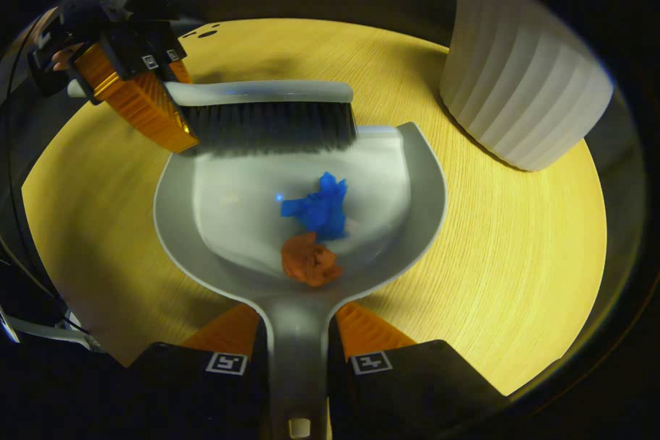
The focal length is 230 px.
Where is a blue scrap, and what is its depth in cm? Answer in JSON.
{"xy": [318, 207], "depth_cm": 15.7}
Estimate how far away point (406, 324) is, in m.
0.119
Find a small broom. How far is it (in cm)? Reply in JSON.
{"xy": [266, 115], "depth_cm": 15.3}
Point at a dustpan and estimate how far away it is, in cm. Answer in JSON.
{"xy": [237, 220], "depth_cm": 16.7}
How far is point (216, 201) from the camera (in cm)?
17.3
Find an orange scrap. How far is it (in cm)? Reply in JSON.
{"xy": [307, 259], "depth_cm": 14.2}
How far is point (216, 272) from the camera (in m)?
0.136
